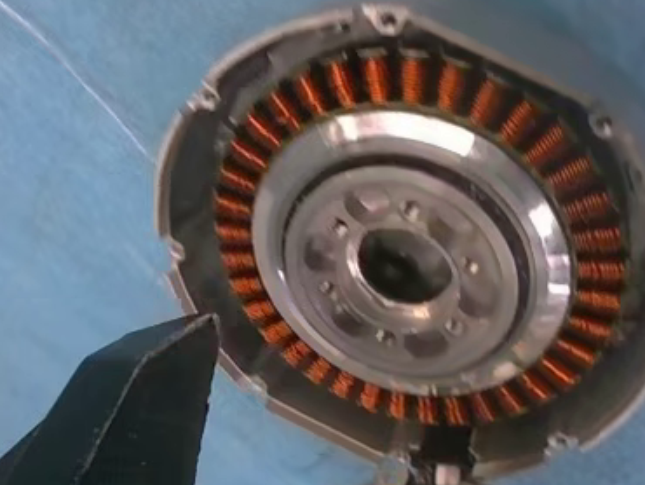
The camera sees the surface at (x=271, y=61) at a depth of 112 millimetres.
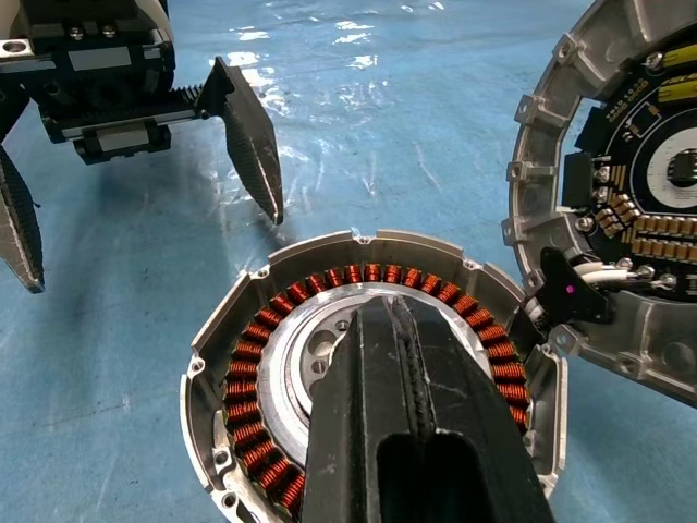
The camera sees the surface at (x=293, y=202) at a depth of 227 millimetres.
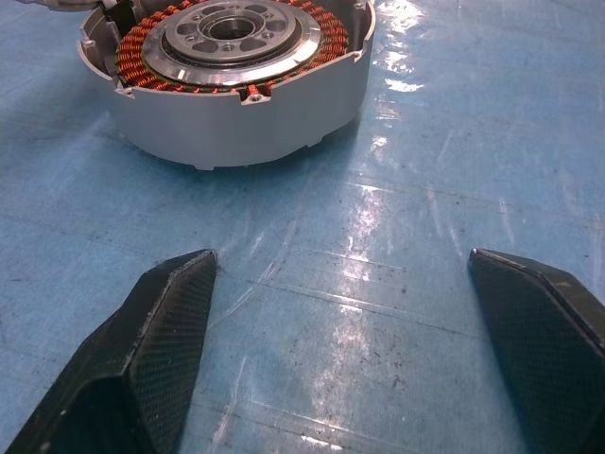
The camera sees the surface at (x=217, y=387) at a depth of 86 millimetres.
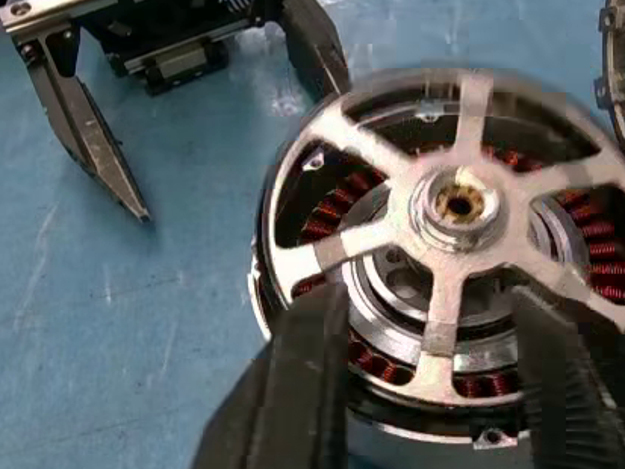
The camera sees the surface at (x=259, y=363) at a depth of 76 millimetres.
